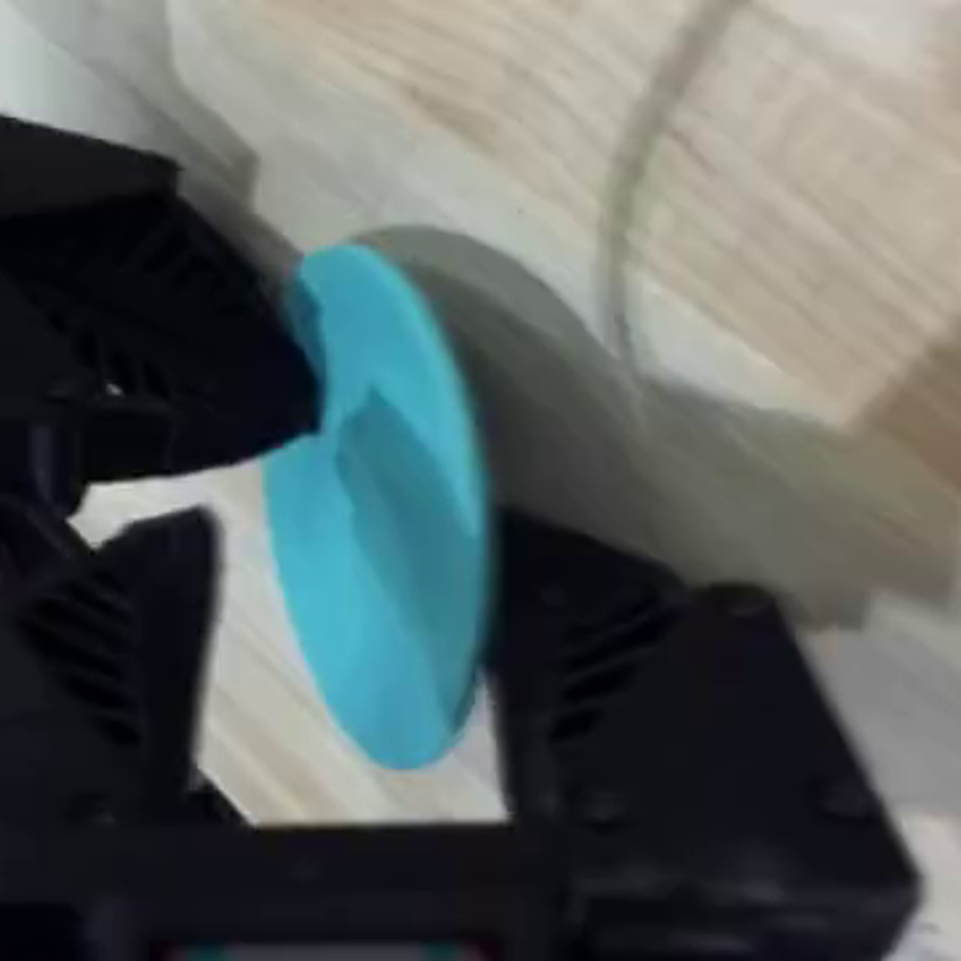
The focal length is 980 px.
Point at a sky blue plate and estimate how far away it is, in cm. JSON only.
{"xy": [375, 484], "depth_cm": 21.6}
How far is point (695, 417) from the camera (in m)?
0.18
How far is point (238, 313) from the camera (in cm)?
22.4
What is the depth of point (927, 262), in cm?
14.1
